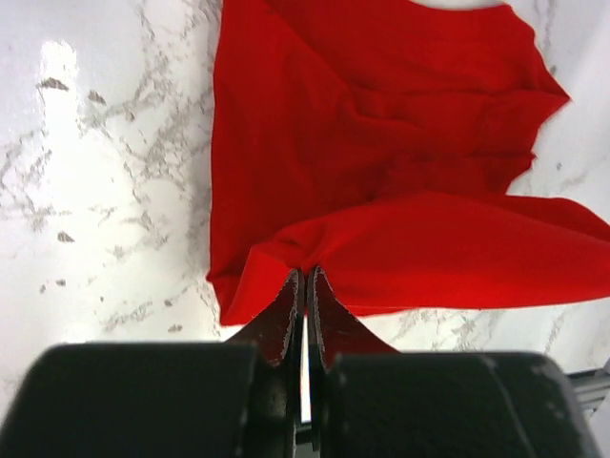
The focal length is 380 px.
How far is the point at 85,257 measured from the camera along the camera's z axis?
242 mm

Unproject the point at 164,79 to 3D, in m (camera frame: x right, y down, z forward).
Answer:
(-0.084, -0.086, 0.212)

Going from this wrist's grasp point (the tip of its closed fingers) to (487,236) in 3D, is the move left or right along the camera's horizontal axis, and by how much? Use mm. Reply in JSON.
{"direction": "right", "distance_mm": 95}

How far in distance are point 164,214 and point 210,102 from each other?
79 mm

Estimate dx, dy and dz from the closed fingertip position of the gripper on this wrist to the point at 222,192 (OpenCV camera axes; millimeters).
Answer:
(-55, -43, 94)

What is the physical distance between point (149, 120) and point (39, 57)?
0.058 meters

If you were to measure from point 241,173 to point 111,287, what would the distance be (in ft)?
0.402

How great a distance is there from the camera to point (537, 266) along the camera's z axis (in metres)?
0.201

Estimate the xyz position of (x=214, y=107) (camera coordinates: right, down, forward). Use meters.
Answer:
(-0.057, -0.074, 0.223)

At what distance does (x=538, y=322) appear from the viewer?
47.8 centimetres

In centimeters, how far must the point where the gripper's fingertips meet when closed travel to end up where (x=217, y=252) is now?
12.5

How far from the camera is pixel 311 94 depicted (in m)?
0.234

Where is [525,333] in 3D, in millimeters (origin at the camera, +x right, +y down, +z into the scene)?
(280, 134, 480)

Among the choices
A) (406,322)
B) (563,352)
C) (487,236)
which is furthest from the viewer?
(563,352)

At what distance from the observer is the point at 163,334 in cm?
28.9

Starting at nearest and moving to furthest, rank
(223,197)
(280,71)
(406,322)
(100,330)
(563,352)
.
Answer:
1. (280,71)
2. (223,197)
3. (100,330)
4. (406,322)
5. (563,352)

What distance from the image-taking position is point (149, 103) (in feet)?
0.704

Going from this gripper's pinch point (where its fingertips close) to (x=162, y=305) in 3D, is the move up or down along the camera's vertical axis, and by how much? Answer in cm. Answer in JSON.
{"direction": "down", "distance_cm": 3.8}

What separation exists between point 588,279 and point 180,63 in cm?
26.4

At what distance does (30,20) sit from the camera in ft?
0.594

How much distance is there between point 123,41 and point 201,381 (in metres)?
0.220

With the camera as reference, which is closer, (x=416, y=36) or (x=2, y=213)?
(x=2, y=213)

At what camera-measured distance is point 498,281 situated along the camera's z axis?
194mm

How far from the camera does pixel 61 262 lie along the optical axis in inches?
9.38

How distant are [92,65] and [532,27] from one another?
0.304 meters

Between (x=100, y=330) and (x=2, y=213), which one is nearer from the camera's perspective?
(x=2, y=213)

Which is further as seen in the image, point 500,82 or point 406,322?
point 406,322
